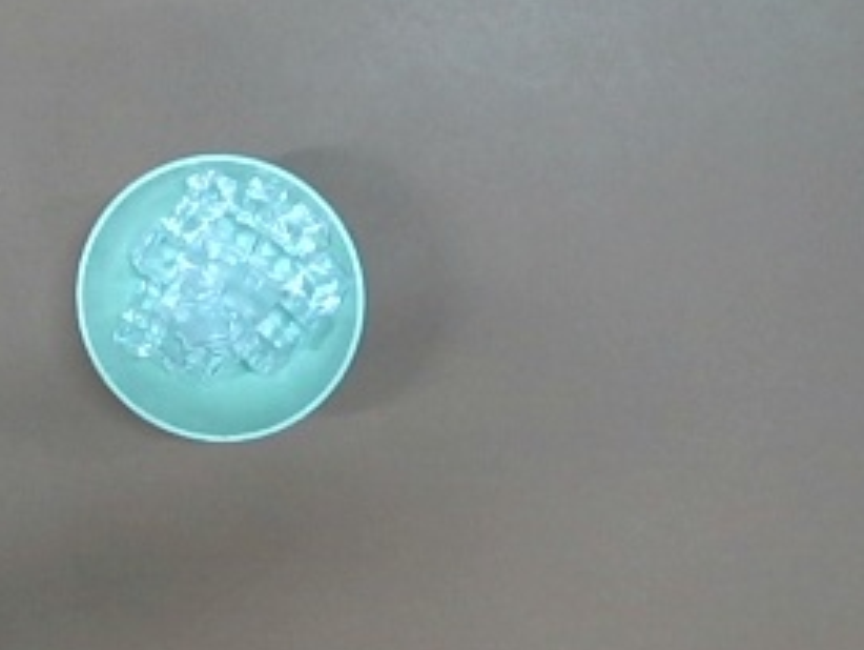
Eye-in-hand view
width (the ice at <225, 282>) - 0.10 meters
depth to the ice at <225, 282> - 0.59 meters
